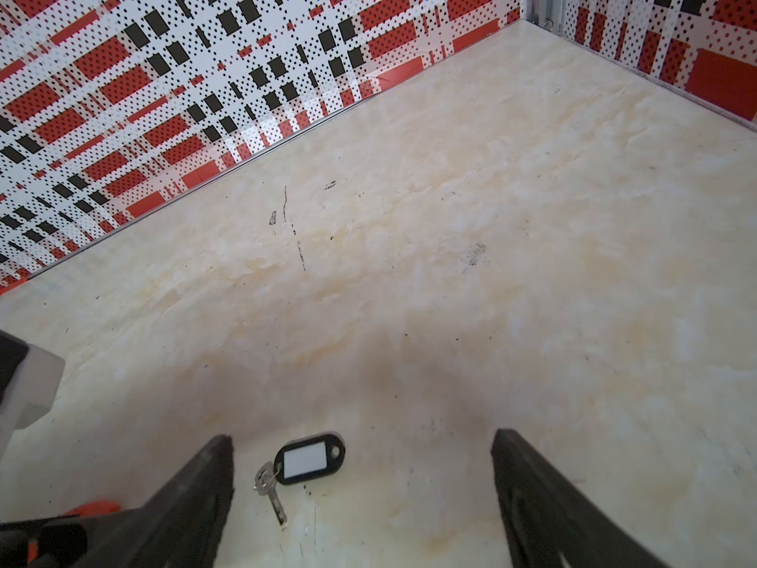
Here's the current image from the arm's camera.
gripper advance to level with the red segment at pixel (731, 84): 25.5 centimeters.
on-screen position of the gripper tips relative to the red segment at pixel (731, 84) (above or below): Below.
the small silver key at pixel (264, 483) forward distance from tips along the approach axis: 6.7 centimeters.
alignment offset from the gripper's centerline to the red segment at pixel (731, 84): Right 32.7 centimeters and up 10.5 centimeters.
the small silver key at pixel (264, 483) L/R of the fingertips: Left.
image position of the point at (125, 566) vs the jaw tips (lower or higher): Lower.
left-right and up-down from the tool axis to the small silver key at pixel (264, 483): Left 6.2 centimeters and down 11.8 centimeters.
